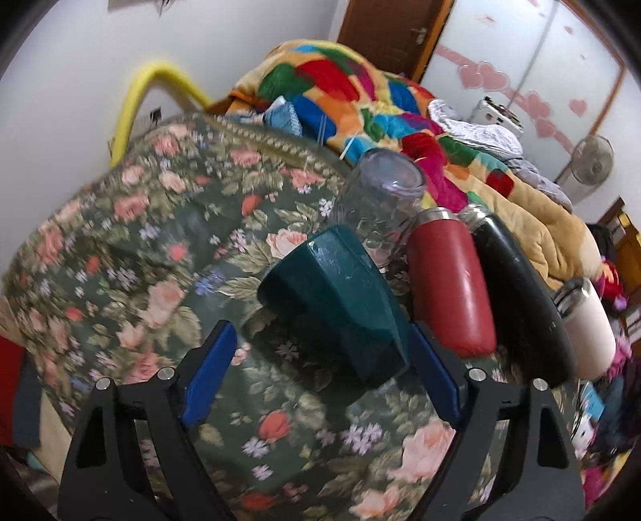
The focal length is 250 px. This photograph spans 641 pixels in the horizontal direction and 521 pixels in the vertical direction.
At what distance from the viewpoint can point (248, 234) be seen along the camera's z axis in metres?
0.207

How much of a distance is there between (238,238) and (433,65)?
204.7 centimetres

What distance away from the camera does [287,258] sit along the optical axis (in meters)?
0.129

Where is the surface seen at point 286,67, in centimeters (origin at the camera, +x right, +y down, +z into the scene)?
(-8.9, -49.0, 49.1)

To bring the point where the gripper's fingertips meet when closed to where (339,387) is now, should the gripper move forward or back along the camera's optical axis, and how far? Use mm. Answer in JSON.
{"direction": "forward", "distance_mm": 24}

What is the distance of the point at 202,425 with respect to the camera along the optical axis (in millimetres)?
122

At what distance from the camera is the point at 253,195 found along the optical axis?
0.793ft

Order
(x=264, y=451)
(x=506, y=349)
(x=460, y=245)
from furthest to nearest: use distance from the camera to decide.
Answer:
(x=506, y=349) → (x=460, y=245) → (x=264, y=451)

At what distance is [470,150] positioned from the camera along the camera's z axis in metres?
0.574

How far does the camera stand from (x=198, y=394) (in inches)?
2.42

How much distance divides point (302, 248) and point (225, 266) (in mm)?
91

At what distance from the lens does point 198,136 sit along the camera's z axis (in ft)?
1.345

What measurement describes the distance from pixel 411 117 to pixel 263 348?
2.483 feet

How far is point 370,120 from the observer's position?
56.9 centimetres

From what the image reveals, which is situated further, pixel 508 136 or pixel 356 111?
pixel 508 136

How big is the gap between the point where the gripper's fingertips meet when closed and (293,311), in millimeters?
18

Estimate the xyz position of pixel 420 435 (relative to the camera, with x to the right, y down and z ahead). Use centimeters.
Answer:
(7.5, 13.4, 13.9)

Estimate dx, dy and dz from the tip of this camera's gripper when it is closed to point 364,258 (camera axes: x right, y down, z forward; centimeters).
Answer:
(2.5, -3.5, 1.0)

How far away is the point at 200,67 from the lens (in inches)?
34.76

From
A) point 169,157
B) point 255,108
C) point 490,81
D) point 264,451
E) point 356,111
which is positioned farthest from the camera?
point 490,81

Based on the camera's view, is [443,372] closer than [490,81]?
Yes

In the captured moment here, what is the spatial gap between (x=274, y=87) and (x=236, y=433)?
0.655 m

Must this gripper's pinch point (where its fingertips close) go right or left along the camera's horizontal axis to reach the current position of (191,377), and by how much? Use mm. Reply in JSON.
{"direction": "left", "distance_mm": 41}

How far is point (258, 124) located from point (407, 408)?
0.525 meters

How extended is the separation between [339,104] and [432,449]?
59.2 centimetres

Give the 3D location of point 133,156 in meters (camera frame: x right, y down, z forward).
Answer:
(-0.301, -0.164, 0.284)

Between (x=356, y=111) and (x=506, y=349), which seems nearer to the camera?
(x=506, y=349)
